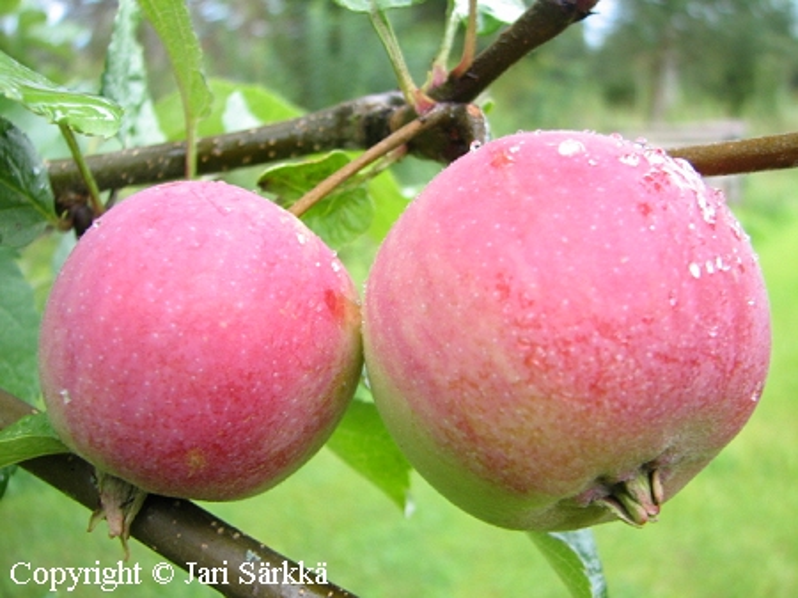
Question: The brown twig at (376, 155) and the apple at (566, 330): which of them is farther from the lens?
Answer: The brown twig.

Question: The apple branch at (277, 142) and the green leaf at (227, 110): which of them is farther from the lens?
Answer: The green leaf.

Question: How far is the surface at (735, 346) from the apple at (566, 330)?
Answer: Approx. 2.7 centimeters.

